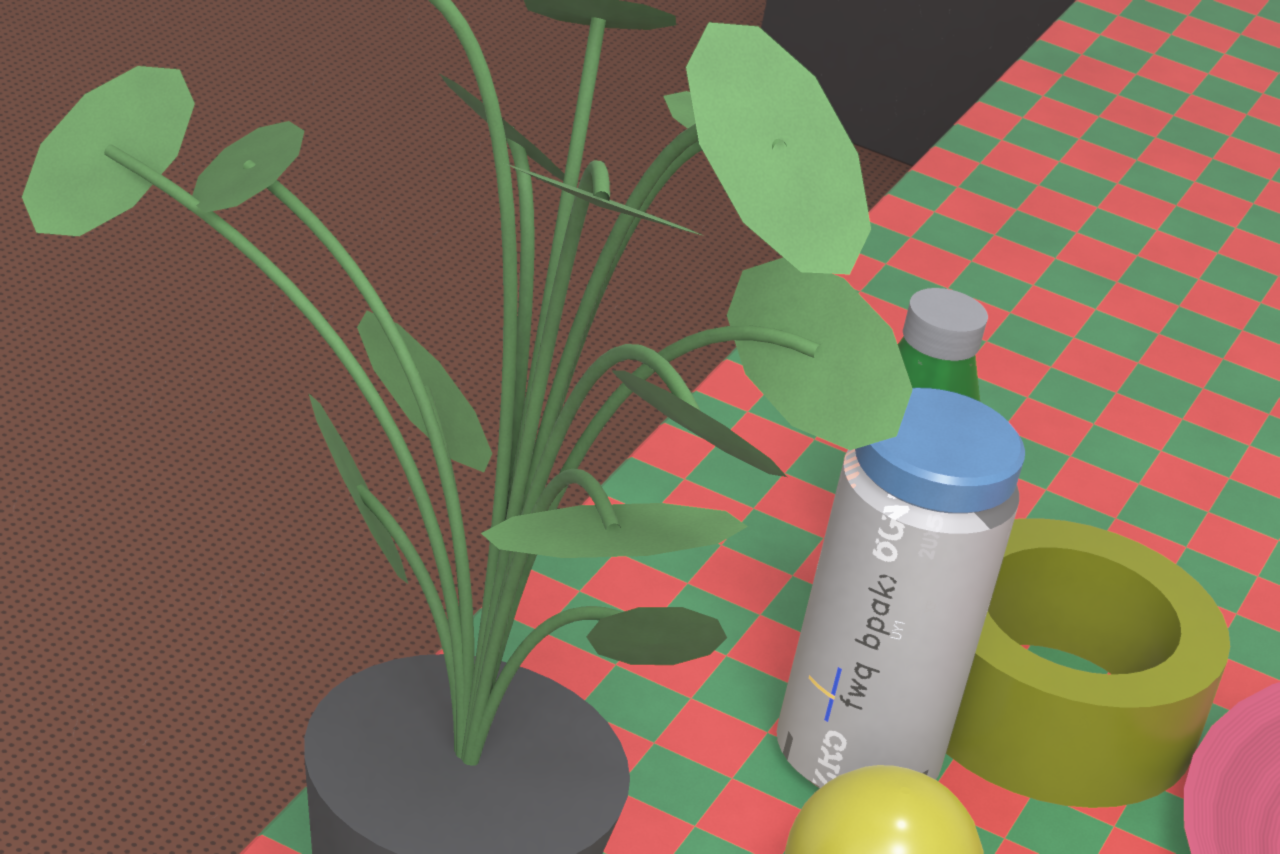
Q1. What is the distance between the camera and the jar seen at (902, 591) (meters)?
A1. 1.03 metres

Q2. What is the distance between the camera and the point at (216, 745) (meters)?
A2. 2.19 metres

Q3. What is the distance between the camera and the point at (956, 563) (meters)?
A3. 1.02 metres

Q4. What is the distance between the camera and the point at (28, 642) (meters)?
A4. 2.25 metres

Q5. What is the distance between the camera and the point at (895, 262) (meters)?
A5. 1.41 metres

Q6. What is the distance between the camera and the point at (576, 805) (meters)?
A6. 0.92 metres

